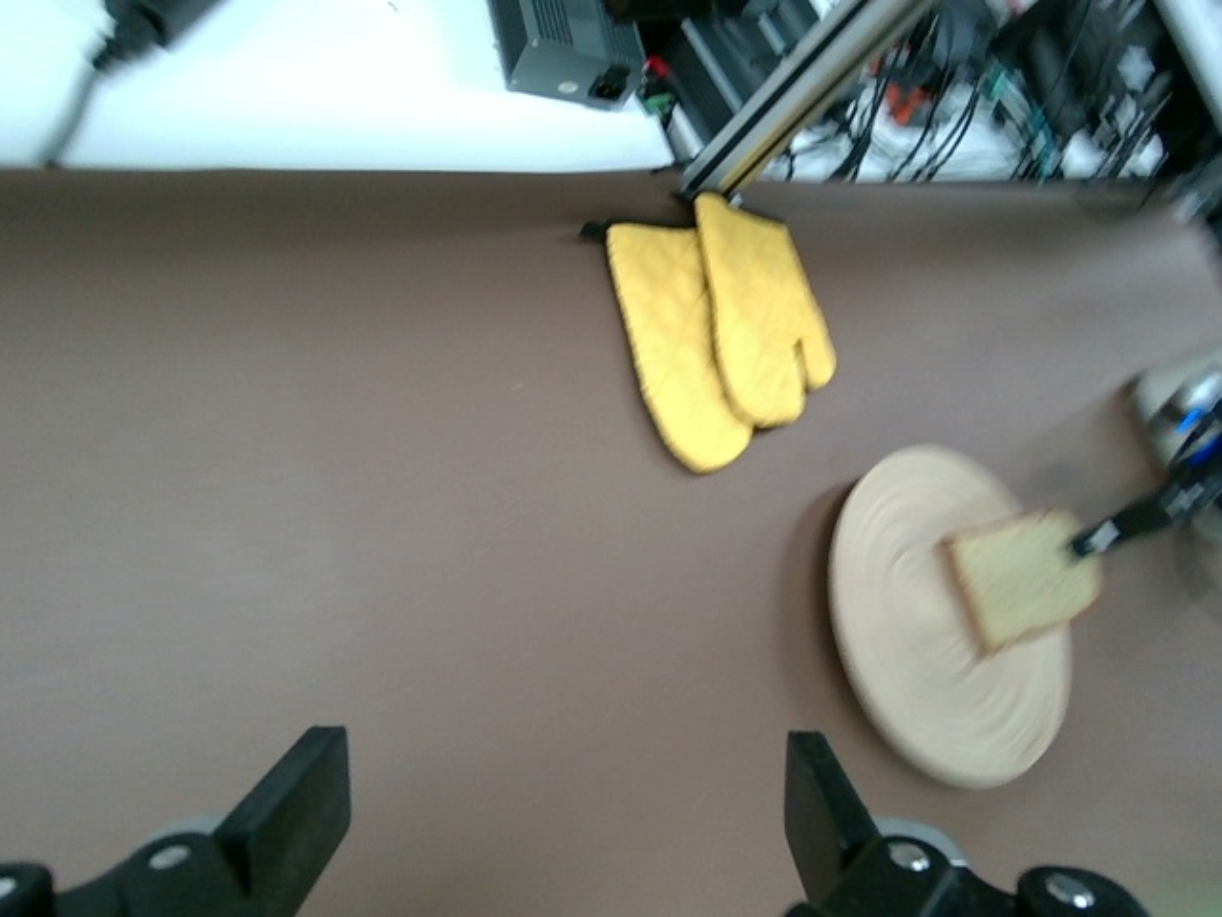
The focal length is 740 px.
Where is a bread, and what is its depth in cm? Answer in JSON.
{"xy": [1020, 577], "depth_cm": 70.1}
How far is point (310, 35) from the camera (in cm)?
57.1
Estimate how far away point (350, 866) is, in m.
0.417
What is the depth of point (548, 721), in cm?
49.8
